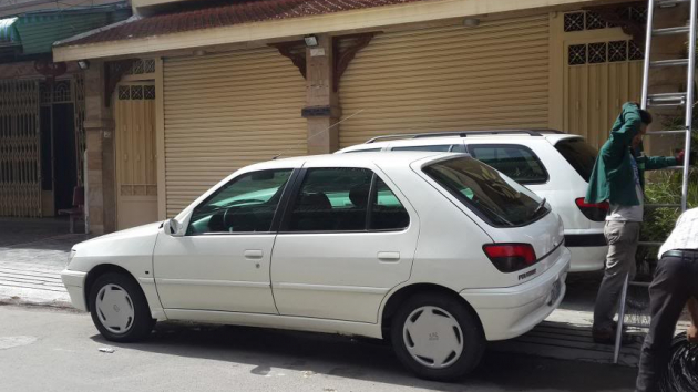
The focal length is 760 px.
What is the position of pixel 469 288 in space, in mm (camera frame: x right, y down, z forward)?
(823, 634, 5218)

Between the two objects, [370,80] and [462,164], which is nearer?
[462,164]

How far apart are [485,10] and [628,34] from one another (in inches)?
71.2

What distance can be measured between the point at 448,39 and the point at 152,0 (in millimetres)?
6031

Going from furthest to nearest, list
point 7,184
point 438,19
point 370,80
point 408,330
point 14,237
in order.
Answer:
point 7,184
point 14,237
point 370,80
point 438,19
point 408,330

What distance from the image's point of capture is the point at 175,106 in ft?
44.0

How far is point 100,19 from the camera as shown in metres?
14.3

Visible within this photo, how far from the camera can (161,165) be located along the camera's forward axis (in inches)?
533

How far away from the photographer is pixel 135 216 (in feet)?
46.0

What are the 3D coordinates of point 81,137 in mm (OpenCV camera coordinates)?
(-5820, -1265, 16423)

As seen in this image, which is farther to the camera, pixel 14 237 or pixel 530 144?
pixel 14 237

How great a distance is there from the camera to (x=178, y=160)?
13414 mm

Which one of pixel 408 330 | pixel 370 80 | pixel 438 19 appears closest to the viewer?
pixel 408 330

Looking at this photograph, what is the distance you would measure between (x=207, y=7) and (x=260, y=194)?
8319 millimetres

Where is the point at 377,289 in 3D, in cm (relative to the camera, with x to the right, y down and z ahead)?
(20, 68, 551)

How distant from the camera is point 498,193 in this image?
582cm

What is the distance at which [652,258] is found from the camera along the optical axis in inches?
292

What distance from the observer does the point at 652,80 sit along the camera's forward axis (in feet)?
29.4

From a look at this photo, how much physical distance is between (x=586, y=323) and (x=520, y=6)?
4.08 meters

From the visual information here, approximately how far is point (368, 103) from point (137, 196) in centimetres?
501

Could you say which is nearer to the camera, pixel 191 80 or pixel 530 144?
pixel 530 144

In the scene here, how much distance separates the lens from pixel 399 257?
543 cm

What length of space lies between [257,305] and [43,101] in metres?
13.0
